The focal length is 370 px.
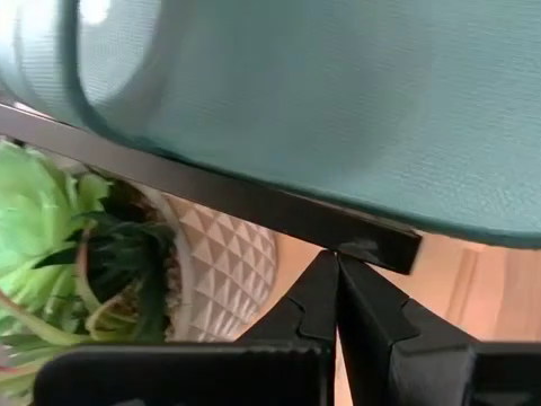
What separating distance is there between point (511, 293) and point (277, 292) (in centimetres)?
17.0

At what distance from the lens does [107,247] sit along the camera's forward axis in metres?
0.170

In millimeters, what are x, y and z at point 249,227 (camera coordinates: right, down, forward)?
(-14, 17, 265)

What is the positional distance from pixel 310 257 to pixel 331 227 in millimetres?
202

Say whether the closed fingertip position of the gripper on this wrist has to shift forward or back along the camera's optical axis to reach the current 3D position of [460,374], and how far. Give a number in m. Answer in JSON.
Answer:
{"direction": "back", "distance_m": 0.070}

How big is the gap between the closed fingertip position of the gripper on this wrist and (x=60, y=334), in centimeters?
12.0

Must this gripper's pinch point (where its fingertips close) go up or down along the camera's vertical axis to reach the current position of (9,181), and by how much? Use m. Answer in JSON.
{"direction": "up", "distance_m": 0.031}

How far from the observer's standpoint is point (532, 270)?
223 mm

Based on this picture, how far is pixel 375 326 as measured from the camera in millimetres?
64

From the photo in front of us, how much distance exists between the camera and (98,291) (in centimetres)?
16.5

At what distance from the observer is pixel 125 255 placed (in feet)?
0.568

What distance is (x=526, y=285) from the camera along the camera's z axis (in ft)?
0.733

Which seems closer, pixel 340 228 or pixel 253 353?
pixel 253 353

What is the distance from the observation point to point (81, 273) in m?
0.160

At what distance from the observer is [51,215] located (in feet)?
0.553

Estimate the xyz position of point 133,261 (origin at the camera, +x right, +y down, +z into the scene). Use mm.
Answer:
(-63, 27, 175)

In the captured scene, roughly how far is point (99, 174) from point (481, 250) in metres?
0.239

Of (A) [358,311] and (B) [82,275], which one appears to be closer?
(A) [358,311]

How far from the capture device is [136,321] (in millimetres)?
176

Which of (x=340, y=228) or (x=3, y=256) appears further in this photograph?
(x=3, y=256)

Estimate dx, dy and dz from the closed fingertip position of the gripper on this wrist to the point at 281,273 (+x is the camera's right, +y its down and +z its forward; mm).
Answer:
(-12, 38, 191)

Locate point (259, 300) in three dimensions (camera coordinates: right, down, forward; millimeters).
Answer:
(-7, 72, 271)

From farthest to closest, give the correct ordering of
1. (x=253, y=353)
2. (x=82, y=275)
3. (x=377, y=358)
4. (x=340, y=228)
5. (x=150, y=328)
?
1. (x=150, y=328)
2. (x=82, y=275)
3. (x=340, y=228)
4. (x=377, y=358)
5. (x=253, y=353)

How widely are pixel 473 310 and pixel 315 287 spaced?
211 mm

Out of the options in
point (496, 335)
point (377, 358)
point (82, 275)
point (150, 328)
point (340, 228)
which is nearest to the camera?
point (377, 358)

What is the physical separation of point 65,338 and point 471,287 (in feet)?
0.772
